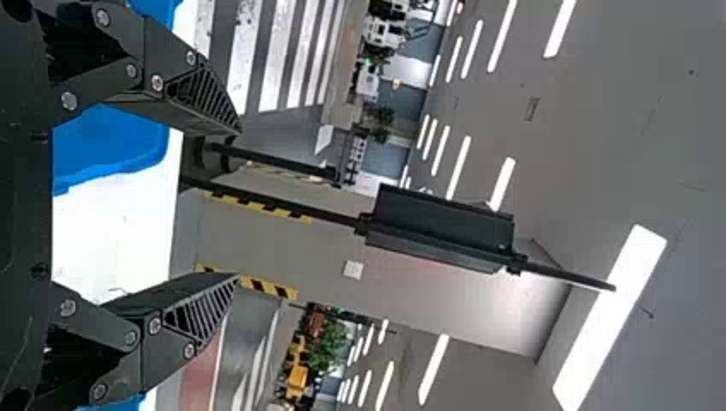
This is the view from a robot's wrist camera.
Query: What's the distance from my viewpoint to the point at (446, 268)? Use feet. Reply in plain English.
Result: About 8.7ft from the camera.
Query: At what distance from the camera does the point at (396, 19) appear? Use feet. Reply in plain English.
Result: The point at (396, 19) sits about 30.1ft away.
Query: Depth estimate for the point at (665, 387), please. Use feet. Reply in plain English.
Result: Depth: 5.6ft.
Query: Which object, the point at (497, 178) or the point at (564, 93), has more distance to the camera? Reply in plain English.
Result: The point at (497, 178) is the farther one.
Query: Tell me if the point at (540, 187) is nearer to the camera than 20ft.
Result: yes
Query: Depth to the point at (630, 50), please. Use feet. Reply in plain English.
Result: Approximately 8.8ft.
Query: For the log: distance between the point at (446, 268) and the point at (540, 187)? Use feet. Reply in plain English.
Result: Around 5.0ft.
